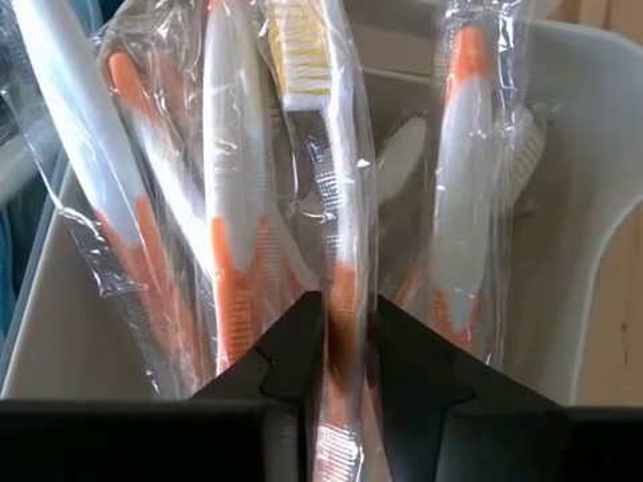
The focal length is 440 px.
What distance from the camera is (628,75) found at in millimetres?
104

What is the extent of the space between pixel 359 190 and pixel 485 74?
0.041m

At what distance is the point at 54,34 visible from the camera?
0.298ft

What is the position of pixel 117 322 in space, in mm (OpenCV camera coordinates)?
(-56, 22, 116)

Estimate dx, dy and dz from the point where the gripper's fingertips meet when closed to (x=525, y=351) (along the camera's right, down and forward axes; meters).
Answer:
(0.054, 0.012, 0.017)

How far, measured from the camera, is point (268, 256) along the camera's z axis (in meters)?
0.094

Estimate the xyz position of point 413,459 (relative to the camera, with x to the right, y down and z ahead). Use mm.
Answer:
(15, 36, 72)

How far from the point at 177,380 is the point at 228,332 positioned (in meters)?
0.028

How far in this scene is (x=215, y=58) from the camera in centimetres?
9.1

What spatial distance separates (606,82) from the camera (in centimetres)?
10.8

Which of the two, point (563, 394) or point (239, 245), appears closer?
point (239, 245)

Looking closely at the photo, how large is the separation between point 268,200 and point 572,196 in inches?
3.46

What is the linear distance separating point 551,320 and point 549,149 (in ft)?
0.159

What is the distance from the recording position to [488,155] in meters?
0.102

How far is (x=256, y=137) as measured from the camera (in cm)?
9.2

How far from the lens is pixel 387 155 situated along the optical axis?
141 millimetres

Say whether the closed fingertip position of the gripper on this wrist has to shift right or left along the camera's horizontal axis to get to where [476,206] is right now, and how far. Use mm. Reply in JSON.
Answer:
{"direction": "right", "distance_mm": 30}

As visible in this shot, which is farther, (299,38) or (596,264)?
(596,264)

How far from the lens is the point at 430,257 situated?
0.102 meters

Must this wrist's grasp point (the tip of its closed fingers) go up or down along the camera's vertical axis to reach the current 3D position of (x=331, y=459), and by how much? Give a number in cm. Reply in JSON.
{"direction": "down", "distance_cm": 3.0}

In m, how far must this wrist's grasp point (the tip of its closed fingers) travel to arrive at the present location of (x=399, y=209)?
0.047

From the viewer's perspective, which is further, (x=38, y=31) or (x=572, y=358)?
(x=572, y=358)

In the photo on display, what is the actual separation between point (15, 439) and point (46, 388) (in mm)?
81

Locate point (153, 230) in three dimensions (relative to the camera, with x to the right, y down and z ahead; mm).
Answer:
(-40, -2, 101)
